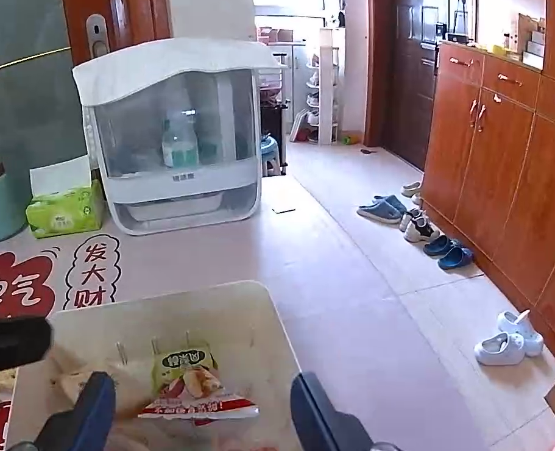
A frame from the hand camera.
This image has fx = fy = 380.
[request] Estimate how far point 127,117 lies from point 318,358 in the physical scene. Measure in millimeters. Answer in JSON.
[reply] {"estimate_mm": 412}
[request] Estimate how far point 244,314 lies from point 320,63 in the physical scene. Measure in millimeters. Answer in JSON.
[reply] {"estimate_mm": 2965}
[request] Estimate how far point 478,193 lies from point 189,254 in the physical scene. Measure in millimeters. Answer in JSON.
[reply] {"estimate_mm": 1691}
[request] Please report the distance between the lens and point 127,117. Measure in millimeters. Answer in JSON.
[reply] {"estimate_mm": 494}
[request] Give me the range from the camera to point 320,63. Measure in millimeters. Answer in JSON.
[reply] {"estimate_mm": 2922}
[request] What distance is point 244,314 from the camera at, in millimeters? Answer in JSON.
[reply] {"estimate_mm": 377}
